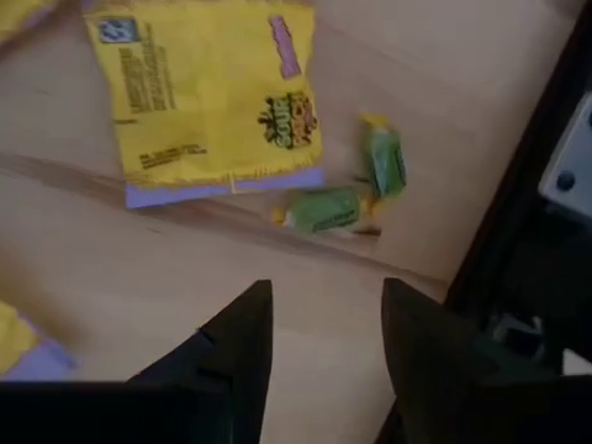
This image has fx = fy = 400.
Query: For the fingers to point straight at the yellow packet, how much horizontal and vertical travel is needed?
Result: Left 38 mm and up 47 mm.
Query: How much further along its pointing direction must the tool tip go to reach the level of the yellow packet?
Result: 57 mm.
